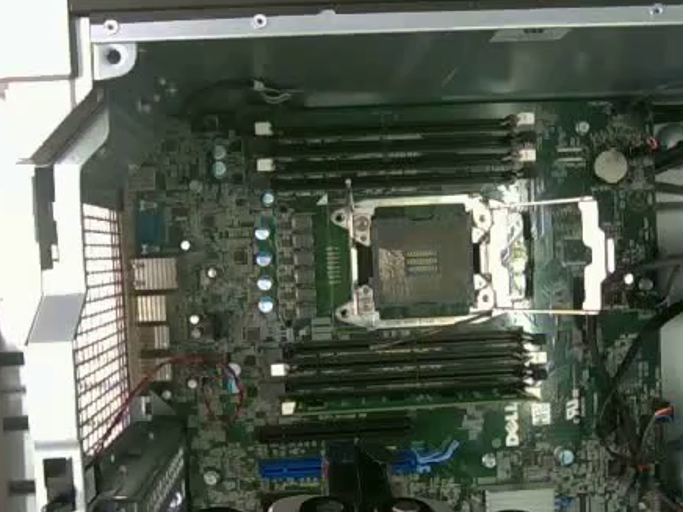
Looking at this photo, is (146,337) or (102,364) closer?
(102,364)

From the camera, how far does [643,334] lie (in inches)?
14.27

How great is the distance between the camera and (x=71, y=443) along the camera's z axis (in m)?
0.20

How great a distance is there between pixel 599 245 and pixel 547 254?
50 mm

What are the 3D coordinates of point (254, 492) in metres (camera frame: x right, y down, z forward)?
(-0.051, 0.140, 0.358)

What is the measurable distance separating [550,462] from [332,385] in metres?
0.14

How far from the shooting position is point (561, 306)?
0.36 metres

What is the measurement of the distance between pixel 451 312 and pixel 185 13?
225 millimetres

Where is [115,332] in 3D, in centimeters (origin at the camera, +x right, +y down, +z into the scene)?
(-11.1, 3.8, 29.9)

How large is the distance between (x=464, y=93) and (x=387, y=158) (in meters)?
0.06

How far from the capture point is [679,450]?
35.5 cm

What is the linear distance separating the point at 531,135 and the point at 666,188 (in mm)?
100

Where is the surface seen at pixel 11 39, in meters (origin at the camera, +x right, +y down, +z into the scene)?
(-0.110, -0.072, 0.203)

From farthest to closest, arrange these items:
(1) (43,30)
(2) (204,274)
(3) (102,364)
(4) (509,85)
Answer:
(2) (204,274)
(4) (509,85)
(3) (102,364)
(1) (43,30)

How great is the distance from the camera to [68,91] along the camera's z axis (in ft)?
0.68

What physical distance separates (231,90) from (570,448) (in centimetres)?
28.2

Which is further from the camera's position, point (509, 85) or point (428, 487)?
point (428, 487)

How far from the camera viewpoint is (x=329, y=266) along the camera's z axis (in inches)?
14.14

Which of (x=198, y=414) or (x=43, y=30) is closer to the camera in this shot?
(x=43, y=30)

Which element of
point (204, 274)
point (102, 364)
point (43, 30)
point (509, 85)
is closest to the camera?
point (43, 30)

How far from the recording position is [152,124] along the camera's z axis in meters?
0.29

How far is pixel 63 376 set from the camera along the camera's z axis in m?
0.20

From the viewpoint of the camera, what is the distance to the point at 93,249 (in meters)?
0.27
